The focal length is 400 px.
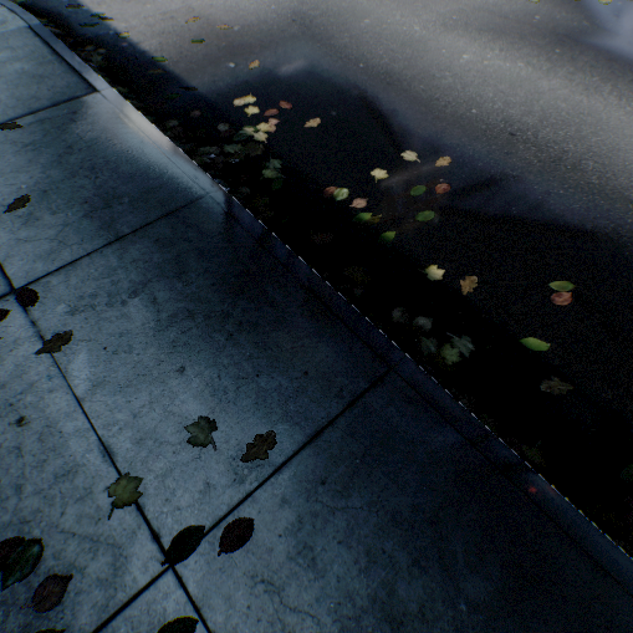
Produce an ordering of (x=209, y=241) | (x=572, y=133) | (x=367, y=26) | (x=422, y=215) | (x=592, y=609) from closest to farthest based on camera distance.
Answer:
(x=592, y=609) < (x=209, y=241) < (x=422, y=215) < (x=572, y=133) < (x=367, y=26)

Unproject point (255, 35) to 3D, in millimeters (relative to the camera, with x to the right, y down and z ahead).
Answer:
(-744, -3468, 4800)

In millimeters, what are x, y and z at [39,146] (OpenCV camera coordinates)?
(-2234, -1382, 3255)

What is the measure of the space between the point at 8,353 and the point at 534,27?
21.9ft

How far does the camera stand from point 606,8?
5.38 meters

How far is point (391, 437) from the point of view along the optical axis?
6.53ft

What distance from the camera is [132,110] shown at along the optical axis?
3.54 meters

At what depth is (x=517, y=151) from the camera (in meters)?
3.57

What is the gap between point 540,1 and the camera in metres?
5.48

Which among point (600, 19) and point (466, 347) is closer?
point (466, 347)

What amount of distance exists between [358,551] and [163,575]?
811mm

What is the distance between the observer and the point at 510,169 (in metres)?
3.42

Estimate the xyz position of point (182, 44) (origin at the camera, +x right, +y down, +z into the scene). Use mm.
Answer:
(-1584, -3233, 4656)

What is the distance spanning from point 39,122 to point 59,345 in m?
2.36

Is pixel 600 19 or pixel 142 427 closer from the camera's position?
pixel 142 427

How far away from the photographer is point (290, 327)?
2331mm

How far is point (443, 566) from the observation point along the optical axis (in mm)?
1702

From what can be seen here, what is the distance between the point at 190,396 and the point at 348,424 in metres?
0.83

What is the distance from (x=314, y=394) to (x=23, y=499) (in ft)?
4.52

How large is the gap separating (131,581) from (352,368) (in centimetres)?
133

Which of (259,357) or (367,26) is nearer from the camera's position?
(259,357)

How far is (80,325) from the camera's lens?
2.35m

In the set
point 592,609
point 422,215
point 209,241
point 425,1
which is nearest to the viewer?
point 592,609
